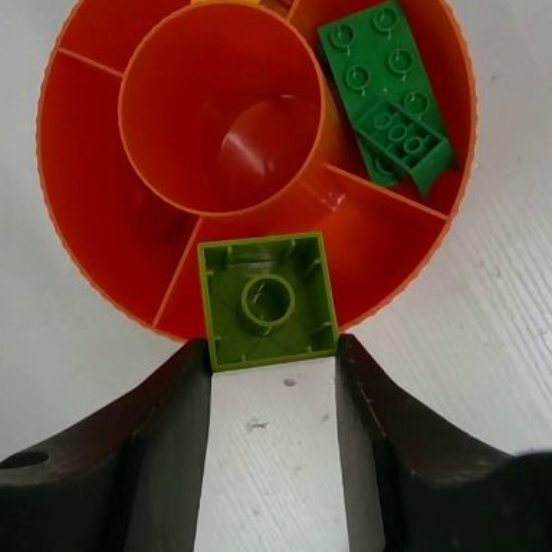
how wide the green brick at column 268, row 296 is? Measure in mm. about 31mm
